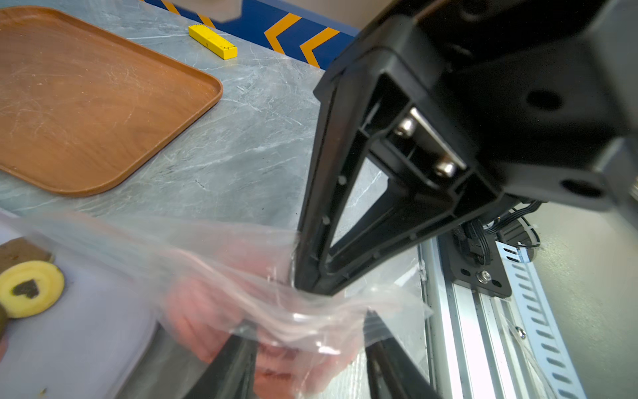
Which is further into the scene, pixel x=333, y=269 or pixel x=49, y=77?
Answer: Pixel x=49, y=77.
So how far away from us is pixel x=443, y=261 in this picture in centimeters?
Answer: 23.8 centimeters.
I want to know how far pixel x=425, y=278 is from the camera. Answer in centimeters.
Answer: 22.3 centimeters.
does the camera sit more than 20 centimeters from pixel x=164, y=96
Answer: Yes.
